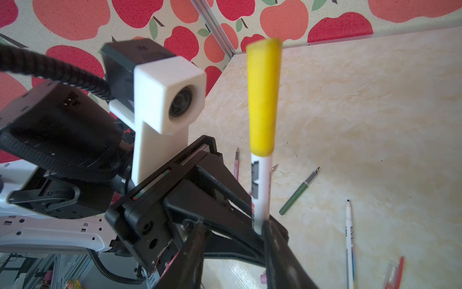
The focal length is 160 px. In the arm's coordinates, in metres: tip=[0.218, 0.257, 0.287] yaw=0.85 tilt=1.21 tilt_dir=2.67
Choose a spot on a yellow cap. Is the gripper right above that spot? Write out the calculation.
Yellow cap: pixel (263, 50)
Going straight down, the gripper lands at: (236, 231)
Error right in the image ≈ 0.052 m
Error up in the image ≈ 0.031 m
Image right, in the arm's axes = (cos(yaw), sin(yaw)) = (cos(0.85), sin(0.85)) = (0.660, 0.751)
Image up, in the arm's axes = (-sin(yaw), cos(yaw)) = (-0.751, 0.660)
Move = error right * image right + error up * image up = 0.052 * (0.660, 0.751) + 0.031 * (-0.751, 0.660) = (0.011, 0.060) m
Target = tip + move = (0.218, 0.257) + (0.011, 0.060) = (0.229, 0.317) m
Length of the move = sqrt(0.011^2 + 0.060^2) = 0.061 m
Lined up (within 0.02 m)? 0.061 >= 0.02, so no
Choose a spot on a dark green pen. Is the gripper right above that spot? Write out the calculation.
Dark green pen: pixel (305, 184)
Going straight down, the gripper lands at: (236, 231)
Error right in the image ≈ 0.015 m
Error up in the image ≈ 0.117 m
Image right, in the arm's axes = (cos(yaw), sin(yaw)) = (cos(0.85), sin(0.85)) = (0.660, 0.751)
Image up, in the arm's axes = (-sin(yaw), cos(yaw)) = (-0.751, 0.660)
Move = error right * image right + error up * image up = 0.015 * (0.660, 0.751) + 0.117 * (-0.751, 0.660) = (-0.078, 0.088) m
Target = tip + move = (0.218, 0.257) + (-0.078, 0.088) = (0.140, 0.345) m
Length of the move = sqrt((-0.078)^2 + 0.088^2) = 0.118 m
Lined up (within 0.02 m)? 0.118 >= 0.02, so no
